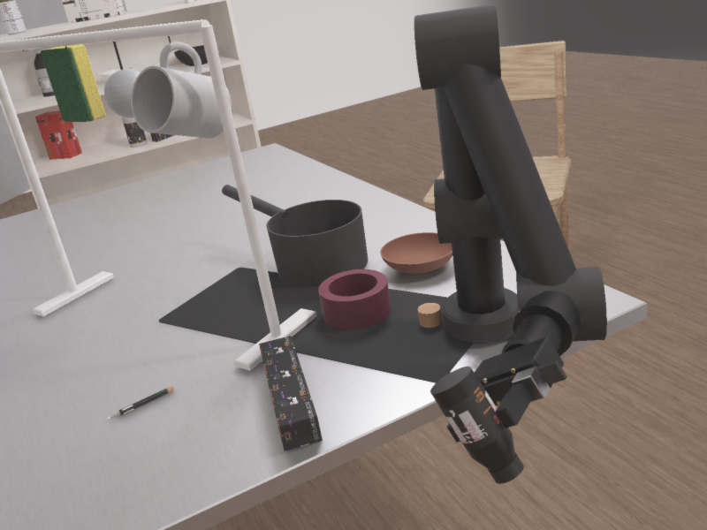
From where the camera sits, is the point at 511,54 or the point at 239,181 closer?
the point at 239,181

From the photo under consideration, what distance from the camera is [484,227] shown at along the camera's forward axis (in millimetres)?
910

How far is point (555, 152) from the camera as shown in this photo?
4.015m

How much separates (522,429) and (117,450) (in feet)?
4.239

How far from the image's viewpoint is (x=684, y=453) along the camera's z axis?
5.713 ft

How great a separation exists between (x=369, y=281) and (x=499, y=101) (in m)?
0.396

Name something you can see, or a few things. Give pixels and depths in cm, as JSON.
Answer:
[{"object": "cylinder", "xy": [429, 314], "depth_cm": 102.2}, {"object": "bowl", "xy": [416, 253], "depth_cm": 126.3}]

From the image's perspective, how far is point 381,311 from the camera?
1.065 m

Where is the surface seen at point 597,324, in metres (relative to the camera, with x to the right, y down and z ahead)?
(0.274, 0.067, 0.799)

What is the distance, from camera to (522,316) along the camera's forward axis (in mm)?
793

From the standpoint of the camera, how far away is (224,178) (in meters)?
1.905

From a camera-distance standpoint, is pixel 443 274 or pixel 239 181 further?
pixel 443 274

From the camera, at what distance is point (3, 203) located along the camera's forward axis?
15.872 ft

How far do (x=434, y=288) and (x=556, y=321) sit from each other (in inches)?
15.02

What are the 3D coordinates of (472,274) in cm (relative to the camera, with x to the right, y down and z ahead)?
(15.9, 1.2, 95.1)

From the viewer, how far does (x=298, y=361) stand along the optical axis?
0.936 meters

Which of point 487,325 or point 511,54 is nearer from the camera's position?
point 487,325

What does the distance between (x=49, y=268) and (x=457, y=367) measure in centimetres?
96.1
